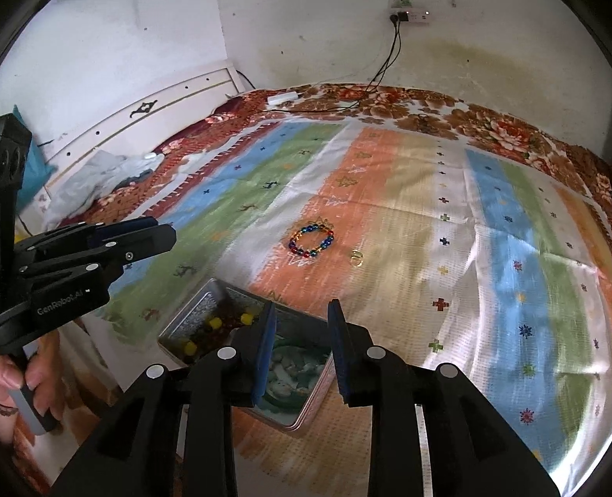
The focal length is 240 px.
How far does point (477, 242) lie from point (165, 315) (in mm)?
457

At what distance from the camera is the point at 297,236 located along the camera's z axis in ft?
1.152

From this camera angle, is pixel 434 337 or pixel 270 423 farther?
pixel 434 337

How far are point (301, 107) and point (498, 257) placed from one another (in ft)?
2.917

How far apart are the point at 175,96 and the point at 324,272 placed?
1092 mm

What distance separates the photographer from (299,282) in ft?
0.976

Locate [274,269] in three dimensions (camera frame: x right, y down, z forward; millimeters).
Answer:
(-41, 27, 314)

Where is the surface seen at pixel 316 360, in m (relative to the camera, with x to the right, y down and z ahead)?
(0.010, 0.109, 0.215)

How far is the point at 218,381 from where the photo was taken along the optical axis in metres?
0.061

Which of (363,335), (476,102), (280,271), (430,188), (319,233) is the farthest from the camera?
(476,102)

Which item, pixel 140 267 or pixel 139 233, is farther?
pixel 140 267

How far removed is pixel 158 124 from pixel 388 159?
93.1cm

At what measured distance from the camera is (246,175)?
511 mm

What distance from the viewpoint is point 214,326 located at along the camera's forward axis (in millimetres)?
239

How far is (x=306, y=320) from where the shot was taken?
18.8 cm

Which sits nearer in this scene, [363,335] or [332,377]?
[363,335]

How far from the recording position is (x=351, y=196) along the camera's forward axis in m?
0.416

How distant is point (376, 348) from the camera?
7.9cm

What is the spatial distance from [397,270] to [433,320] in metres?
0.085

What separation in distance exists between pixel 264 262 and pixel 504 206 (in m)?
0.471

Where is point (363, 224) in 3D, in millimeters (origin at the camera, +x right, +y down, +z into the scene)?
(89, -37, 359)

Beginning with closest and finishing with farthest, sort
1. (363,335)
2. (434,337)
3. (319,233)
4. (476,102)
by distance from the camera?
(363,335) < (434,337) < (319,233) < (476,102)

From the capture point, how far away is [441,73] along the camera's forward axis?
67.5 cm
